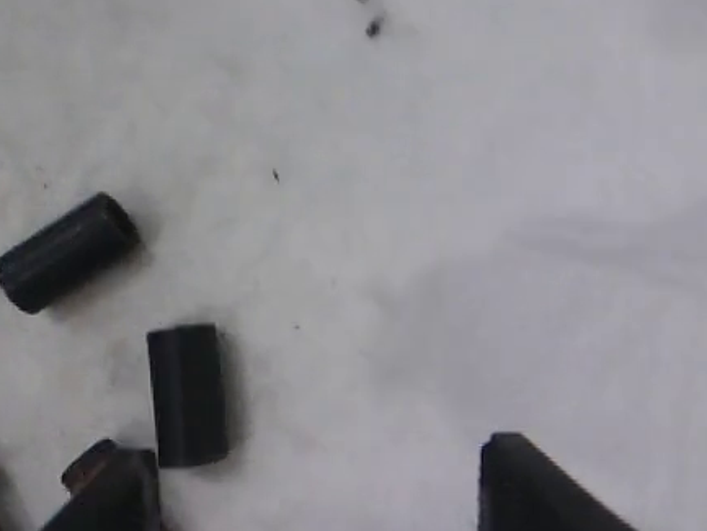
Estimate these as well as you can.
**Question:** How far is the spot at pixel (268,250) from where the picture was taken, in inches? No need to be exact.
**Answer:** 8 in.

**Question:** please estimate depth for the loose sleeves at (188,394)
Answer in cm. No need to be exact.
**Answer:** 19 cm.

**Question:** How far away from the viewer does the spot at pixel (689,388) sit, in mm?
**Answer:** 192 mm.

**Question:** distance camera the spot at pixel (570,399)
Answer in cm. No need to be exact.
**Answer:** 19 cm.

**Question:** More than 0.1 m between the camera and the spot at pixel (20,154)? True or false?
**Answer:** True.

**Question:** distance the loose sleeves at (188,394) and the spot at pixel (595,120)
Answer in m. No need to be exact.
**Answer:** 0.12 m.

